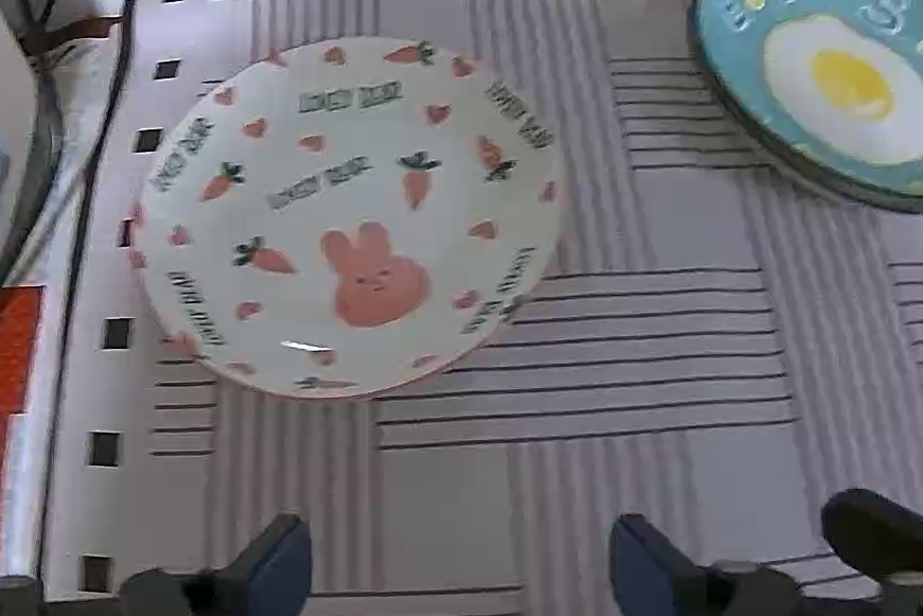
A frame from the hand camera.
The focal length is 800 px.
Left/right direction to push the cream plate @ (350, 210) to the teal egg-print plate @ (845, 62): right.
Vertical direction of the cream plate @ (350, 210) from the teal egg-print plate @ (845, 62) in the frame: down
